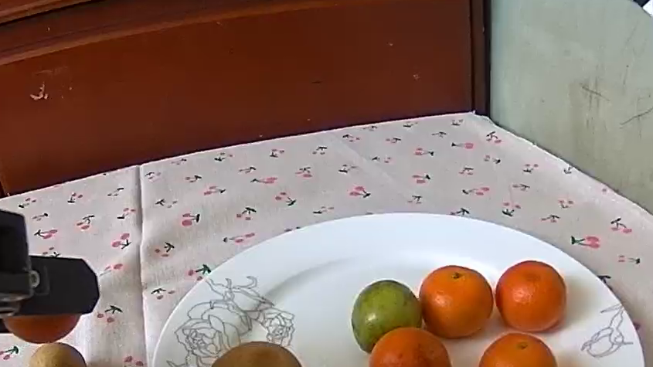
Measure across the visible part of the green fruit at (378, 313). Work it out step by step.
Physical span ≈ 2.8 cm
Endpoints: (352, 326), (415, 296)
Span in pixels = sqrt((415 - 352)^2 + (326 - 296)^2) = 70 px
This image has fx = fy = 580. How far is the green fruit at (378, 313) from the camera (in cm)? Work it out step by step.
Depth = focal length * physical span / span in pixels = 580 * 2.8 / 70 = 23.2 cm
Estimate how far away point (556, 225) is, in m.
0.303
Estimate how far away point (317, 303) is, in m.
0.273
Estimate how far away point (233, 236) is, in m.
0.341
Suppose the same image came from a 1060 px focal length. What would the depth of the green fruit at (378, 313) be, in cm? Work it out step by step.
Depth = focal length * physical span / span in pixels = 1060 * 2.8 / 70 = 42.4 cm
